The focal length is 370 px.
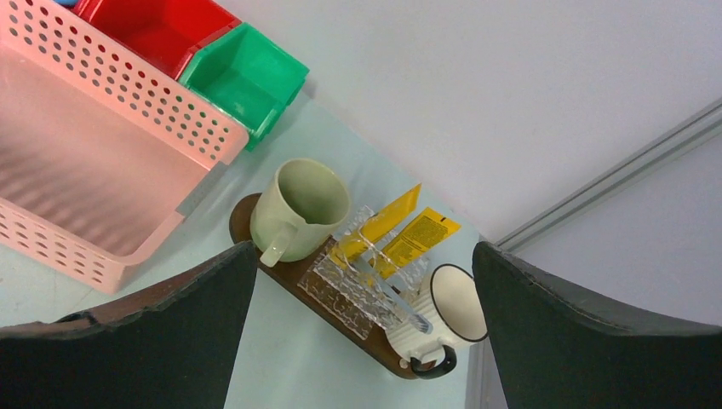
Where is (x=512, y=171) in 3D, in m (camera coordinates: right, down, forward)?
(0.275, -0.064, 0.677)

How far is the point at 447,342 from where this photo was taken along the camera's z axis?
364mm

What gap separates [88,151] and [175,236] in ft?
0.421

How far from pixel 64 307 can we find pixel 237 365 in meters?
0.151

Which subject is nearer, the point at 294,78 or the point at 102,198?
the point at 102,198

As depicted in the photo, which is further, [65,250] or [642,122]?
[642,122]

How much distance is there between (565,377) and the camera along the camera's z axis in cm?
8.1

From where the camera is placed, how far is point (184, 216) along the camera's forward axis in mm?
314

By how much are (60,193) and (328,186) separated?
25.6 cm

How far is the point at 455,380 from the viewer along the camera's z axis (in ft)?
1.570

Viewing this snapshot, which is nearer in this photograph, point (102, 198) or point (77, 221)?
point (77, 221)

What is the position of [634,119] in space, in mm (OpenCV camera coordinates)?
(424, -135, 567)

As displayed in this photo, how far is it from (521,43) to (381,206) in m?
0.330

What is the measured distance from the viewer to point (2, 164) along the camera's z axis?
0.331 metres

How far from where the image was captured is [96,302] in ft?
1.020

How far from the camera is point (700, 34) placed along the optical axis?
0.486m

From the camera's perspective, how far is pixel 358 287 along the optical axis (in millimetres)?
358
